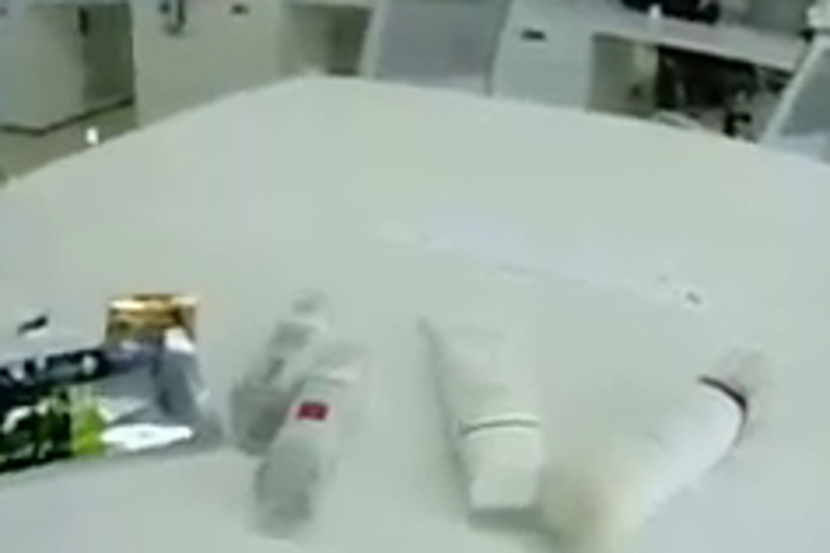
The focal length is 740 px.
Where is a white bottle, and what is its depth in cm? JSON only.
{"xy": [600, 495], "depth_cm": 31.2}
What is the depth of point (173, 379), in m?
0.434
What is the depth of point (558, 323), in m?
0.503
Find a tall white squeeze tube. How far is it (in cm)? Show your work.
Position in the image: (485, 379)
Endpoints: (445, 422), (534, 402)
Size in the image = sqrt((534 - 445)^2 + (422 - 402)^2) = 91 px
True size ≈ 4.7 cm
Distance = focal length * true size / size in the image = 740 * 4.7 / 91 = 38.2 cm
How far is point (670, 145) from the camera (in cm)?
92.3
